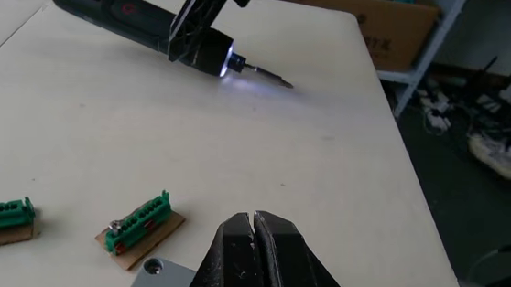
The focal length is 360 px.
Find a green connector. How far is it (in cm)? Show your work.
Location: (127, 231)
Opposite edges: (105, 245), (168, 203)
Size in pixels = √((168 - 105)² + (245 - 203)²) = 76 px
True size ≈ 4.6 cm
Distance from the camera = focal length · true size / size in pixels = 360 · 4.6 / 76 = 21.8 cm
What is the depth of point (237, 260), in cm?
7.1
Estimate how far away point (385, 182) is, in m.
0.294
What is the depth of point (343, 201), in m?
0.272
